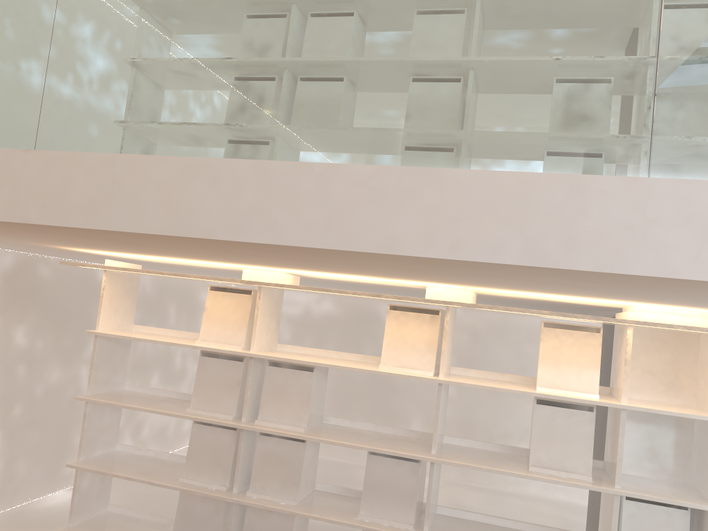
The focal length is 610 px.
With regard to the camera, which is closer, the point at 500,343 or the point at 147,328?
the point at 147,328

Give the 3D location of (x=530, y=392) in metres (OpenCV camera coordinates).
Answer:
(0.72, 0.51, 2.49)

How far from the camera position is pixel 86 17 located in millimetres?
1964

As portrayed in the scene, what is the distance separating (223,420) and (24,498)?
2.64 m

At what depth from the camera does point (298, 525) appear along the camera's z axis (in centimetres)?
288

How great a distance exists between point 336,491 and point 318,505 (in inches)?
9.2

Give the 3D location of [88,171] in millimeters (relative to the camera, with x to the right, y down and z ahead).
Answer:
(-766, -271, 1771)

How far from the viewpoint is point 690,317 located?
95.8 inches

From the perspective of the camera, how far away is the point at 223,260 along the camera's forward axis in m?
2.56

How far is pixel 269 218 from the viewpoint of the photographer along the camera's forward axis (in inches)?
63.3

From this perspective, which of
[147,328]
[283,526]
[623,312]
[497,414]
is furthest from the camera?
[497,414]

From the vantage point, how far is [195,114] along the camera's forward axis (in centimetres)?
182

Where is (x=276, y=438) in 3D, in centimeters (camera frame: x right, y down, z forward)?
(-36, 82, 289)

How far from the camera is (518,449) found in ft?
9.29

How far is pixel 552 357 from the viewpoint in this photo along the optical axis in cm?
259

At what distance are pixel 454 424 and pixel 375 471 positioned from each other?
409 centimetres

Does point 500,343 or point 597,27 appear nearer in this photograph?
point 597,27

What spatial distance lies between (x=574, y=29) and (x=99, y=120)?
1.41 metres

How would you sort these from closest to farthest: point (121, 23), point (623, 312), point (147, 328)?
1. point (121, 23)
2. point (623, 312)
3. point (147, 328)

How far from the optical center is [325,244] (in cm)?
156

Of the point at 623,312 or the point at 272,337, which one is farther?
the point at 272,337

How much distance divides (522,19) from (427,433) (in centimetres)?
198

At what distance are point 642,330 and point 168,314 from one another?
182 inches
